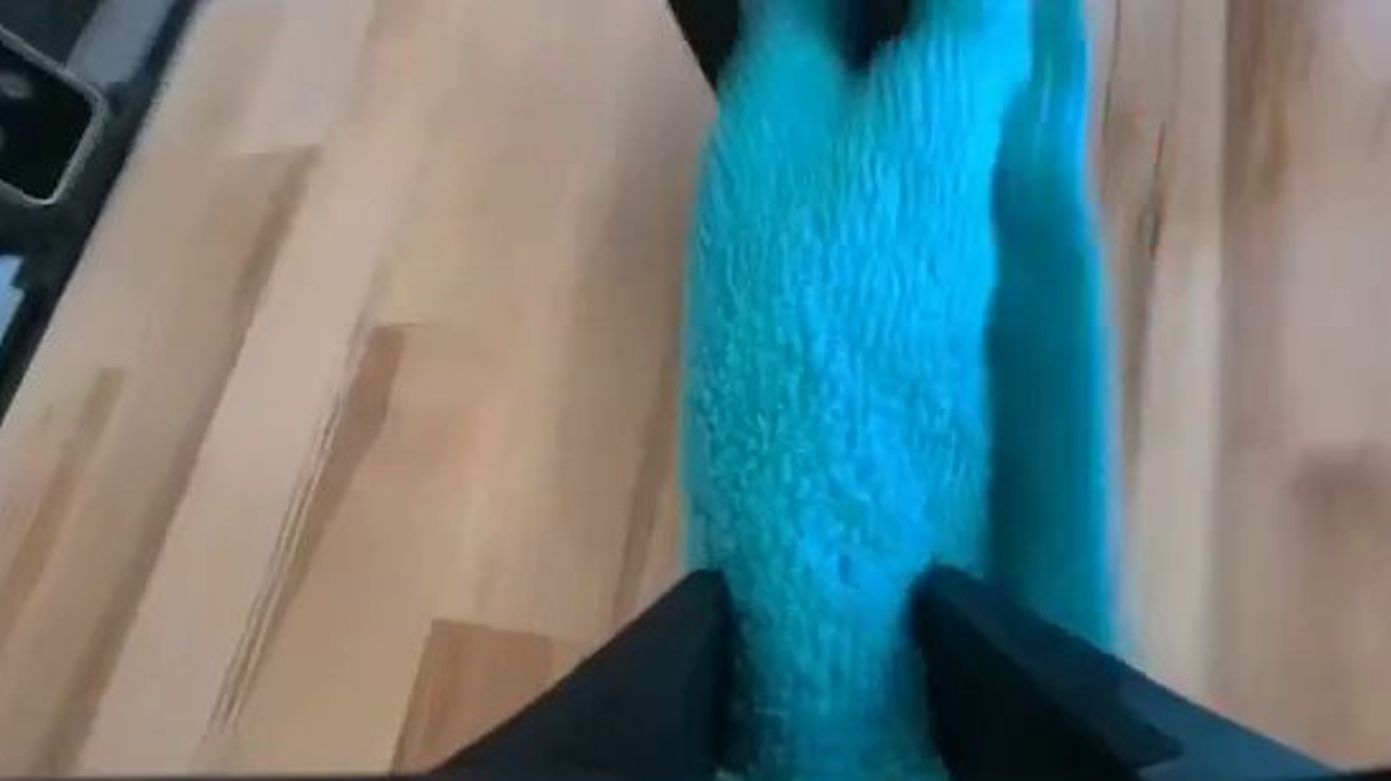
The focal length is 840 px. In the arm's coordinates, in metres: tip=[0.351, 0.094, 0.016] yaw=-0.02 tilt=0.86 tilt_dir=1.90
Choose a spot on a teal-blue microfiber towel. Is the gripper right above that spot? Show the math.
Teal-blue microfiber towel: at (899, 399)
Spot straight below the gripper: (830, 604)
Gap right in the picture: about 0.014 m
Gap up in the picture: about 0.022 m
Picture right, in the arm's axes = (cos(yaw), sin(yaw)) = (cos(-0.02), sin(-0.02)) = (1.000, -0.020)
Picture up, in the arm's axes = (-sin(yaw), cos(yaw)) = (0.020, 1.000)
Move = gap right * picture right + gap up * picture up = 0.014 * (1.000, -0.020) + 0.022 * (0.020, 1.000) = (0.014, 0.022) m
New position = tip + move = (0.351, 0.094) + (0.014, 0.022) = (0.365, 0.116) m
Distance to move = sqrt(0.014^2 + 0.022^2) = 0.026 m
Lined up (within 0.02 m)? 0.026 >= 0.02, so no
